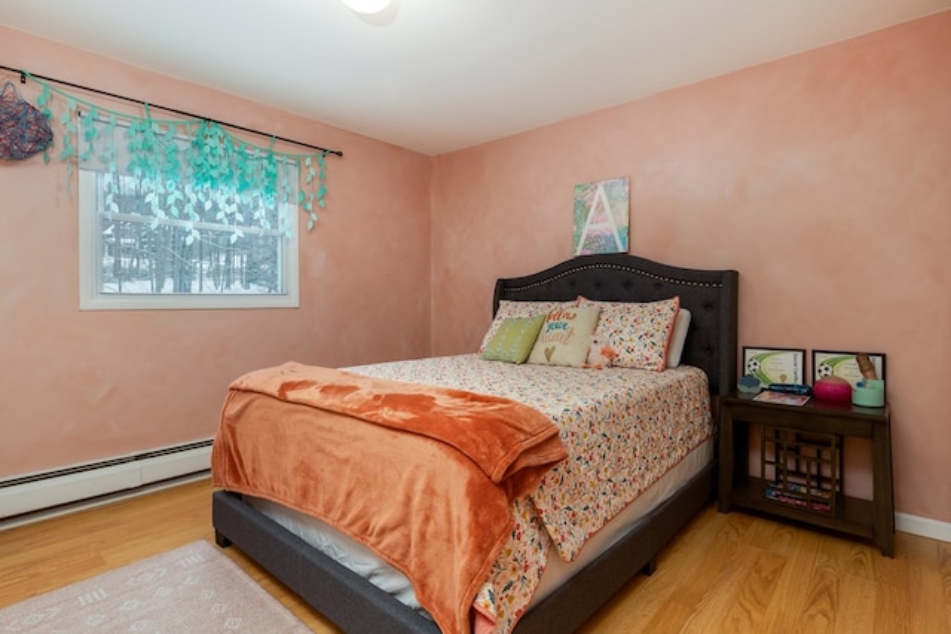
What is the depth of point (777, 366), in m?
2.596
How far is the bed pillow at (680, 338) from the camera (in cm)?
267.6
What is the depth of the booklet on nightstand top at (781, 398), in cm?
234.4
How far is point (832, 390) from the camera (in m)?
2.250
